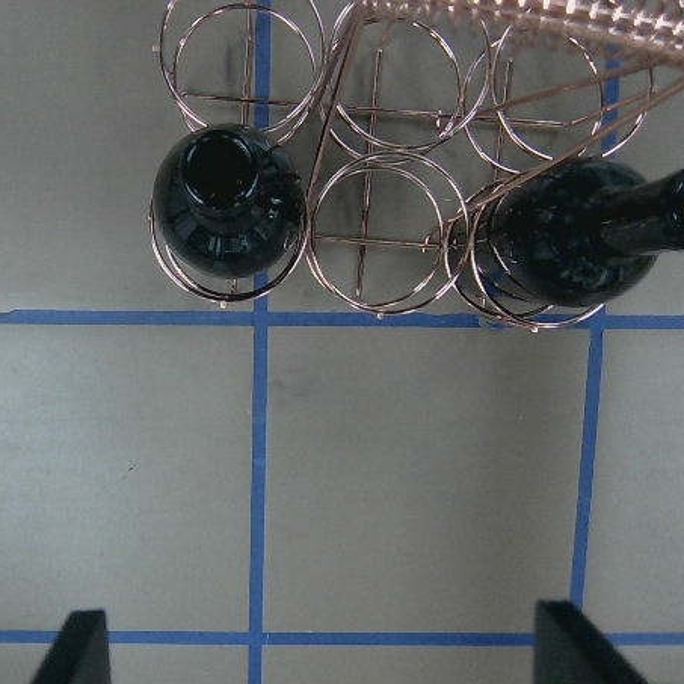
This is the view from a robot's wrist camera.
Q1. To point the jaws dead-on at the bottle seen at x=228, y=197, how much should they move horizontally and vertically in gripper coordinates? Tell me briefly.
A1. You'd move 2.4 cm to the left and 10.7 cm up.

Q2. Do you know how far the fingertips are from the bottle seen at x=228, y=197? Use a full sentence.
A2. The separation between the fingertips and the bottle seen at x=228, y=197 measures 13.8 cm.

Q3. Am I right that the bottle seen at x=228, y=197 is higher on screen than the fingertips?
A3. Yes.

